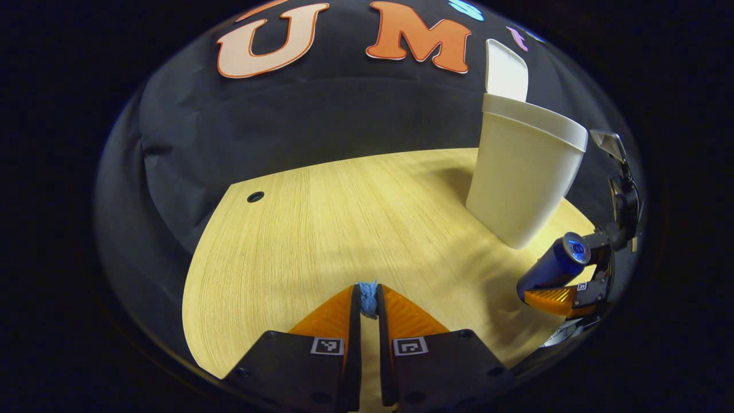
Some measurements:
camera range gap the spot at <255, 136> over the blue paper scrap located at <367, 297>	31.2cm
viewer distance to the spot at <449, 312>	20.9cm
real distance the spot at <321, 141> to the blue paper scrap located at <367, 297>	52.9cm
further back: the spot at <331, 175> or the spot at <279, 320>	the spot at <331, 175>
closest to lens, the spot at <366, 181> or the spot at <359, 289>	the spot at <359, 289>
